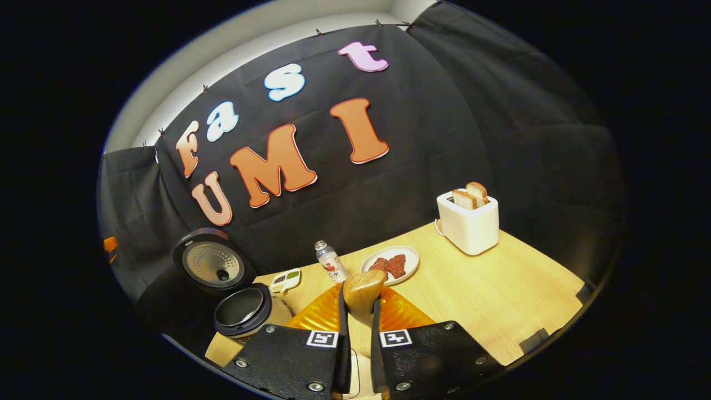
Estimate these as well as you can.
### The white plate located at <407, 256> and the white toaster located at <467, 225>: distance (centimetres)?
23.6

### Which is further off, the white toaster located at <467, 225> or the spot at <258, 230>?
spot at <258, 230>

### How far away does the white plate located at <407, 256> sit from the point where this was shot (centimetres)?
54.7

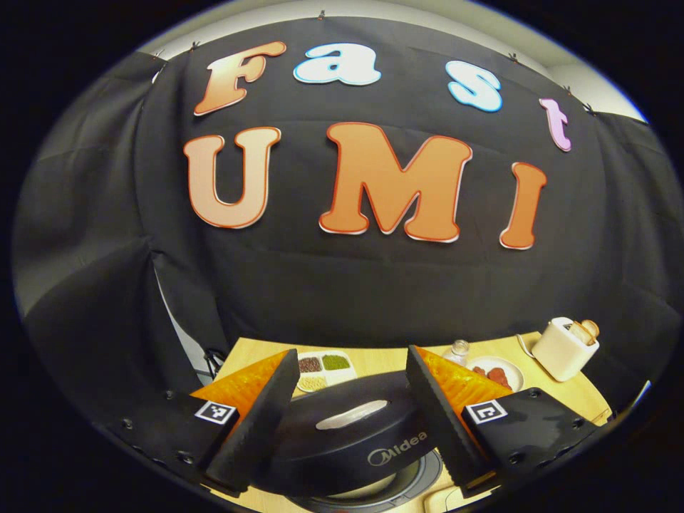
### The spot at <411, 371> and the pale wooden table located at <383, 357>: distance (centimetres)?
47.8

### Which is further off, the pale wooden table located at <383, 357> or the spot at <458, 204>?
pale wooden table located at <383, 357>

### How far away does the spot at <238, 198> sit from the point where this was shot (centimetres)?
45.7

